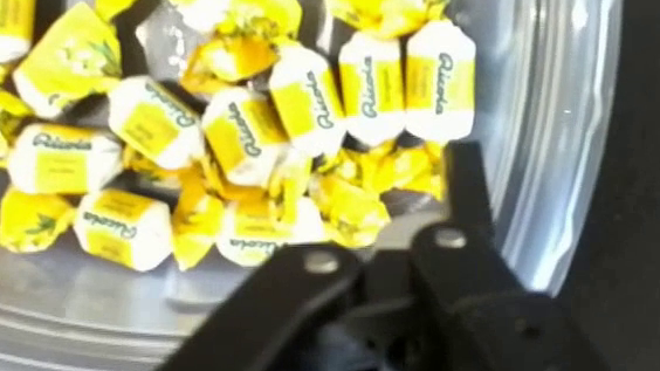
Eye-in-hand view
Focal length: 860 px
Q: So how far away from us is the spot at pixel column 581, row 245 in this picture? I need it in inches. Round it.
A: 8 in.
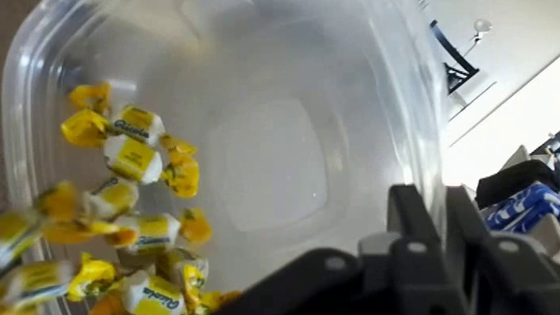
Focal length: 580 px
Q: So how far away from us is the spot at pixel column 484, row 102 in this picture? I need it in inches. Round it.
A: 176 in.
